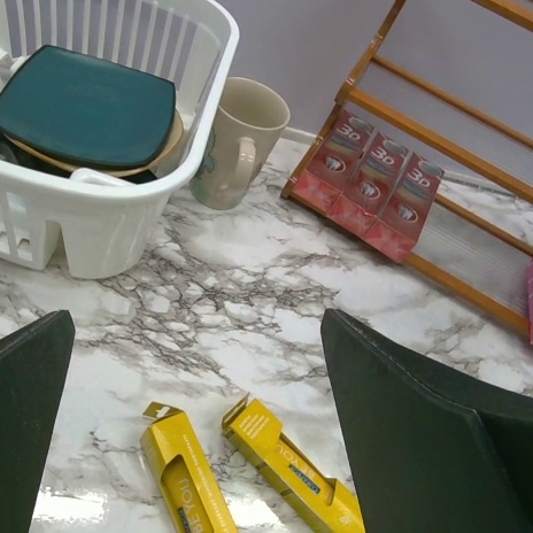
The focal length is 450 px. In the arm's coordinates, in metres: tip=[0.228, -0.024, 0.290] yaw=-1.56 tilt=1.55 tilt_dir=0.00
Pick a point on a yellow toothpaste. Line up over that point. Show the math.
Yellow toothpaste: at (319, 499)
Where the gripper would land: (114, 495)
Offset right in the image ≈ 0.164 m
Offset up in the image ≈ -0.001 m
Image right, in the arm's axes = (cos(yaw), sin(yaw)) = (cos(-1.56), sin(-1.56)) = (0.011, -1.000)
Image up, in the arm's axes = (-sin(yaw), cos(yaw)) = (1.000, 0.011)
Move = offset right × image right + offset up × image up = 0.164 × (0.011, -1.000) + (-0.001) × (1.000, 0.011) = (0.001, -0.164) m
Goal = tip + move = (0.228, -0.024) + (0.001, -0.164) = (0.229, -0.188) m
Distance to move = √(0.001² + (-0.164)²) = 0.164 m
Already lined up (within 0.02 m)? 0.164 ≥ 0.02, so no
